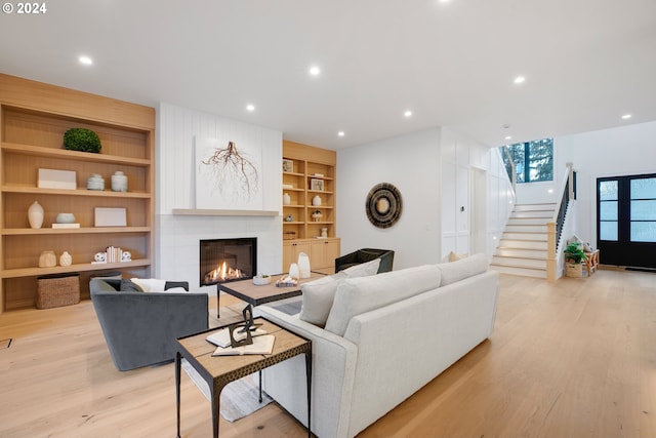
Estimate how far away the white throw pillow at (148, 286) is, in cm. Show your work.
Edges: (131, 281), (166, 282)
Actual size ~ 36.0 cm
Apparent size = sqrt((166 - 131)**2 + (282 - 281)**2) = 35 px
Focal length ~ 300 px
Distance from the camera = focal length * actual size / apparent size = 300 * 36.0 / 35 = 308.6 cm
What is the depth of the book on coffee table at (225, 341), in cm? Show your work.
Edges: (206, 340), (265, 332)
Actual size ~ 33.4 cm
Apparent size = sqrt((265 - 206)**2 + (340 - 332)**2) = 60 px
Distance from the camera = focal length * actual size / apparent size = 300 * 33.4 / 60 = 167.0 cm
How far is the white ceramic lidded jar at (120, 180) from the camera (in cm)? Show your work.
Edges: (119, 170), (119, 192)
Actual size ~ 31.0 cm
Apparent size = 192 - 170 = 22 px
Distance from the camera = focal length * actual size / apparent size = 300 * 31.0 / 22 = 422.7 cm
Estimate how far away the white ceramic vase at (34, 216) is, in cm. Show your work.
Edges: (35, 201), (35, 229)
Actual size ~ 35.8 cm
Apparent size = 229 - 201 = 28 px
Distance from the camera = focal length * actual size / apparent size = 300 * 35.8 / 28 = 383.6 cm
